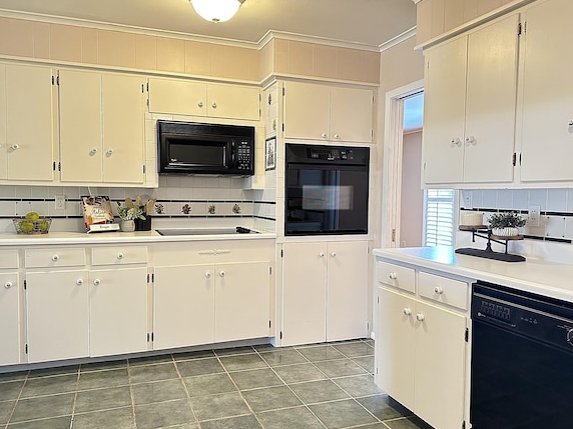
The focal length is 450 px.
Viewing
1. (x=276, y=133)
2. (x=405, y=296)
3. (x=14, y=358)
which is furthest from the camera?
(x=276, y=133)

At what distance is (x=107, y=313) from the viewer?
3.17m

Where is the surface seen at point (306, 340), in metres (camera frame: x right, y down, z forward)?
(0.16, 1.04, 3.71)

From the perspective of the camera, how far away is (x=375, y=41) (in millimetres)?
3657

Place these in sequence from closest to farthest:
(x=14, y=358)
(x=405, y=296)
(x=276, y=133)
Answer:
1. (x=405, y=296)
2. (x=14, y=358)
3. (x=276, y=133)

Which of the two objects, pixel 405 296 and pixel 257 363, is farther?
pixel 257 363

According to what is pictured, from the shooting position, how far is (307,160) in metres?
3.63

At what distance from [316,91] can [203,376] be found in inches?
91.3

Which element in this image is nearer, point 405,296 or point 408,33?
point 405,296

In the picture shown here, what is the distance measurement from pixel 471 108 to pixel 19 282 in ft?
9.77

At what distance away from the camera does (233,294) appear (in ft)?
11.5

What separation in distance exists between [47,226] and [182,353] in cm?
140

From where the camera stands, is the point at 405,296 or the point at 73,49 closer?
the point at 405,296

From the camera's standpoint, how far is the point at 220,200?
4.04 meters

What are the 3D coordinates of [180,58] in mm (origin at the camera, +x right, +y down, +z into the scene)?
(-832, -1229, 3559)

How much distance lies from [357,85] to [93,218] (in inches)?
93.1

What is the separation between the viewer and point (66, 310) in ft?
10.1

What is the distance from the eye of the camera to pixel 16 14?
3.13 m

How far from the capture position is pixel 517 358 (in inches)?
70.2

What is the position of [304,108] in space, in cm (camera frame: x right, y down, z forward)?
(14, -85, 361)

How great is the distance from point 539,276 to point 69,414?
2.48 m

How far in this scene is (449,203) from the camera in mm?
6521

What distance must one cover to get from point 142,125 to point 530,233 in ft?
9.00
